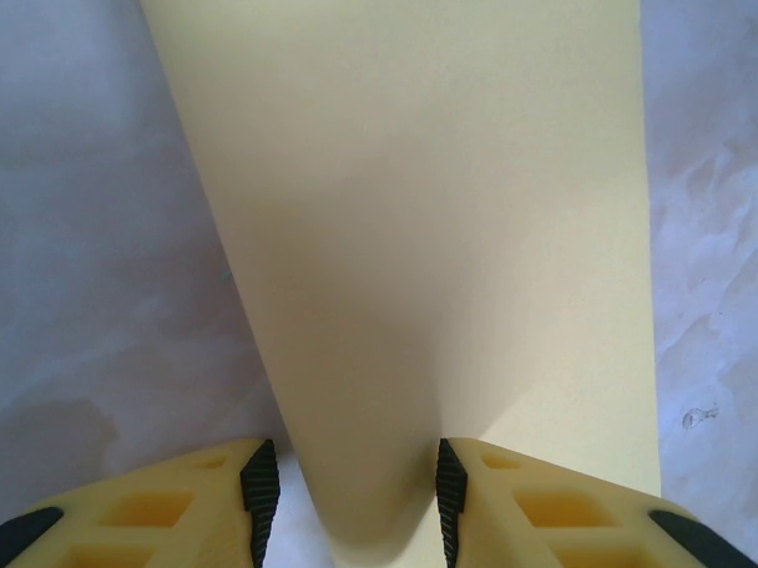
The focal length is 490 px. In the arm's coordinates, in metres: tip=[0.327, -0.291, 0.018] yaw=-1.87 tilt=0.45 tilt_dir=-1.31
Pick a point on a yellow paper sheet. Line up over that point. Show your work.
Yellow paper sheet: pixel (418, 148)
Where the gripper would land: (349, 451)
Error right in the image ≈ 0.011 m
Error up in the image ≈ 0.058 m
Image right, in the arm's axes = (cos(yaw), sin(yaw)) = (cos(-1.87), sin(-1.87)) = (-0.295, -0.956)
Image up, in the arm's axes = (-sin(yaw), cos(yaw)) = (0.956, -0.295)
Move = error right × image right + error up × image up = 0.011 × (-0.295, -0.956) + 0.058 × (0.956, -0.295) = (0.052, -0.028) m
Target = tip + move = (0.327, -0.291) + (0.052, -0.028) = (0.379, -0.319) m
Length of the move = √(0.052² + (-0.028)²) = 0.059 m
Lined up before the move (within 0.02 m)? 0.059 ≥ 0.02, so no
